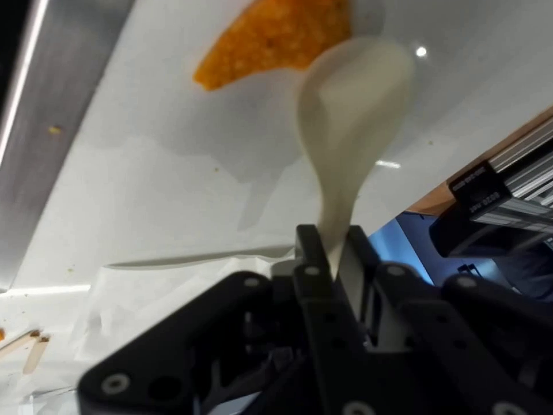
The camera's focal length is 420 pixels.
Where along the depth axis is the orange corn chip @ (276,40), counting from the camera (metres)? 0.116 m
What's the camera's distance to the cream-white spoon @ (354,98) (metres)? 0.140 m
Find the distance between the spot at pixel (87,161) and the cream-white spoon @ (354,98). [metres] 0.087 m
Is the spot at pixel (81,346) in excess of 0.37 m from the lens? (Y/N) N
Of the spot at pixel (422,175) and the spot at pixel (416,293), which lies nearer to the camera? The spot at pixel (416,293)
